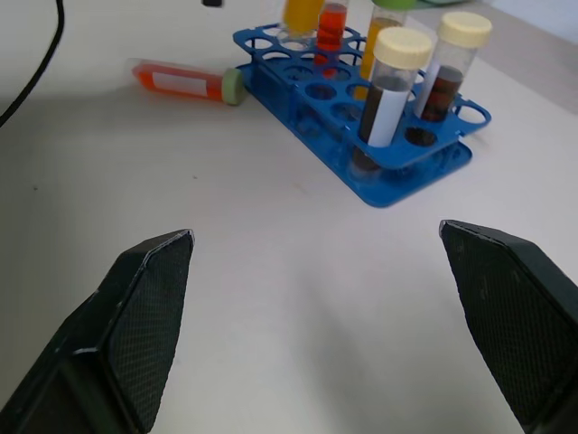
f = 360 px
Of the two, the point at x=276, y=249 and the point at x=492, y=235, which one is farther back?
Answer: The point at x=276, y=249
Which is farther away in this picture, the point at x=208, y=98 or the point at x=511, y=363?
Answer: The point at x=208, y=98
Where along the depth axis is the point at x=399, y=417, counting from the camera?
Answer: 17.6 cm
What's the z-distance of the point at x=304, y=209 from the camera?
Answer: 27.8 cm
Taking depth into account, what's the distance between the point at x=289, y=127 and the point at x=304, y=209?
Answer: 10.2 cm
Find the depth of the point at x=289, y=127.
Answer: 34.1 cm
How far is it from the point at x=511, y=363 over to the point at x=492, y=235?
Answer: 2.7 cm
